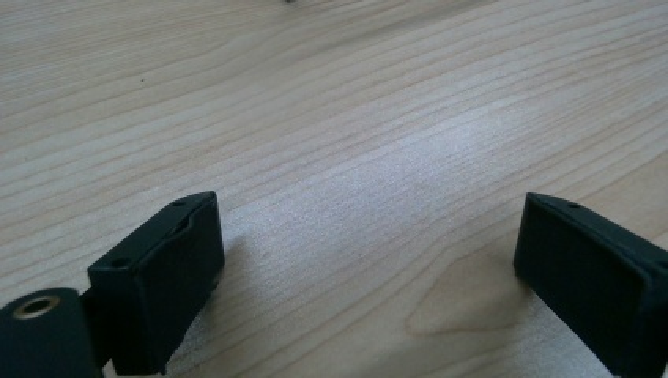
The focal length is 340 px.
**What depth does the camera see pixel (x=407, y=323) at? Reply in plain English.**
The camera is separated from pixel (x=407, y=323) by 9.2 cm.

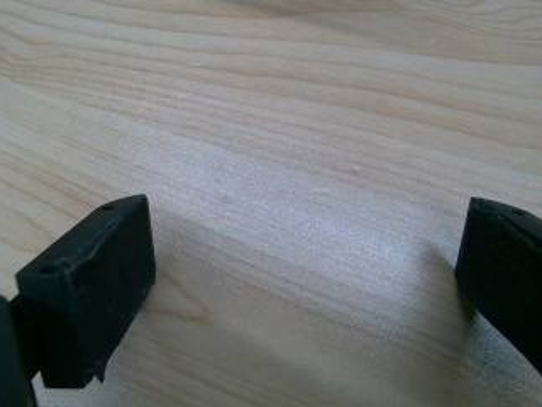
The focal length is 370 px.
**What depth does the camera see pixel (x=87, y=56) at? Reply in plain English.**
The camera is separated from pixel (x=87, y=56) by 13.8 cm.

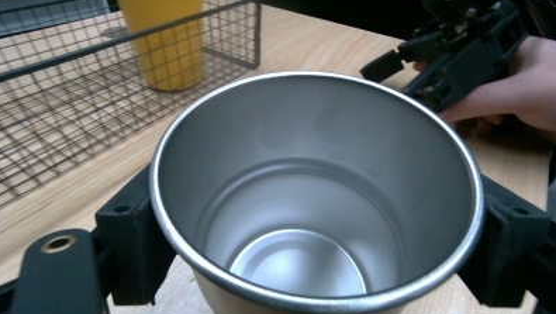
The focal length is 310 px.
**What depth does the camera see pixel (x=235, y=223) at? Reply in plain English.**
The camera is separated from pixel (x=235, y=223) by 11.5 cm.

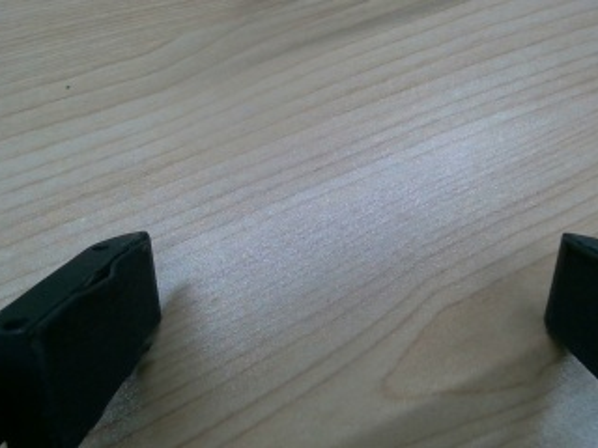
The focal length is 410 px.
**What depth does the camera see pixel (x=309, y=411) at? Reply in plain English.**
The camera is separated from pixel (x=309, y=411) by 8.8 cm.

